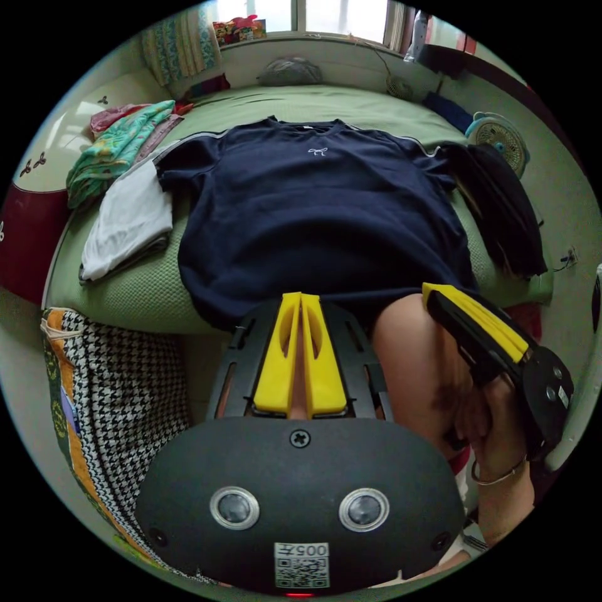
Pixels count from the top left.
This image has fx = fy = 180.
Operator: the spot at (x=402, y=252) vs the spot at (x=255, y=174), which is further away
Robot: spot at (x=255, y=174)
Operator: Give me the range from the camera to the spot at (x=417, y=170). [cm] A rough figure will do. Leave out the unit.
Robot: 29
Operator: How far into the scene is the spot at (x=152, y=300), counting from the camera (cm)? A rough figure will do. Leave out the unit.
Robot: 25
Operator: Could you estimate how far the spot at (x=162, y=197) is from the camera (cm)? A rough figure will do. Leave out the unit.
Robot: 26
